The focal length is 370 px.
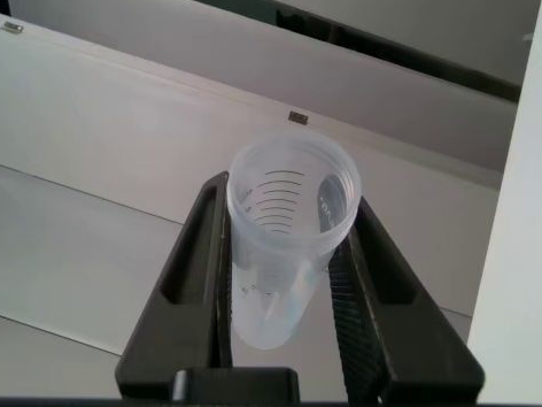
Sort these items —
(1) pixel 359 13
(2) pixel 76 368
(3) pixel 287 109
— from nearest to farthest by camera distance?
1. (3) pixel 287 109
2. (2) pixel 76 368
3. (1) pixel 359 13

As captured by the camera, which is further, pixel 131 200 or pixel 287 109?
pixel 131 200

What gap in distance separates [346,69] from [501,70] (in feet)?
2.54

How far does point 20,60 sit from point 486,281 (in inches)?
39.85

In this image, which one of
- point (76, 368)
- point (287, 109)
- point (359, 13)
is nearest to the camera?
point (287, 109)

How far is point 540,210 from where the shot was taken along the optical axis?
31.6 cm

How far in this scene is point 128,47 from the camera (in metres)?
1.02

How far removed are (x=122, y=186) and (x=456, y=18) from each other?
129.9 centimetres

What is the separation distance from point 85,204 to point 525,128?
103.9cm

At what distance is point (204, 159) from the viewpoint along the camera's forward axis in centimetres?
92.6

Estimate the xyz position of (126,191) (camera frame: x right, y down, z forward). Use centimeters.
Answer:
(-41.0, -3.4, 102.3)

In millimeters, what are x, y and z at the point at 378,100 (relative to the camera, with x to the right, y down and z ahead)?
(290, -280, 1036)

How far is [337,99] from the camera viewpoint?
3.415 ft

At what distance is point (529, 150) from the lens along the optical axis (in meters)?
0.35

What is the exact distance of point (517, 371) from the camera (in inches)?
11.35

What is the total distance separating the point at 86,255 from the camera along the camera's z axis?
3.380 feet

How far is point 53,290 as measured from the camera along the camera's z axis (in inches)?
39.84

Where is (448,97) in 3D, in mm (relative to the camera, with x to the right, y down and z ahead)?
(467, -282, 1019)

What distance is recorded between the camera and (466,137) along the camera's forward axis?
1066mm

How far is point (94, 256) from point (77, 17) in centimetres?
67.7

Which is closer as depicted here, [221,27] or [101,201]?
[221,27]

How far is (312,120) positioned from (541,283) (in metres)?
0.62

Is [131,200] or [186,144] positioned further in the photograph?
[131,200]
